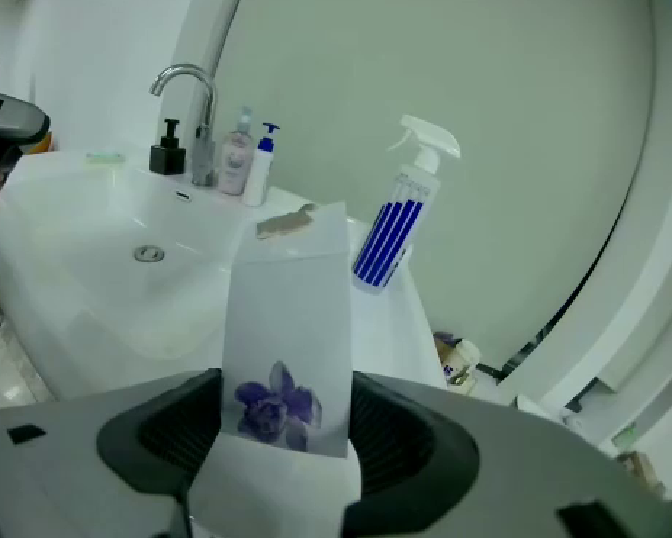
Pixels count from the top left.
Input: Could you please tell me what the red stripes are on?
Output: The stripes are blue, on the spray bottle.
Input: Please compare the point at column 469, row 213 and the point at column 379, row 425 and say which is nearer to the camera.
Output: The point at column 379, row 425
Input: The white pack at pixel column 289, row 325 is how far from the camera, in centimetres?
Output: 9.2 cm
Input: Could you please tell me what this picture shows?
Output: A gripper holds a white packet with a purple flower on it in front of a white bathroom sink with several bottles around it.
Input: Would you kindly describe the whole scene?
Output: The view is tilted and shows a white sink with a curved chrome faucet, with pump bottles beside it and a spray bottle near the edge. In the foreground, a gripper with black fingers holds a white packet decorated with a purple flower. A large pale green surface fills much of the background, and some assorted items are visible at the lower right.
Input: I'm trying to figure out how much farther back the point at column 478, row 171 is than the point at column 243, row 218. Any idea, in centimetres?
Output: 16.9 cm
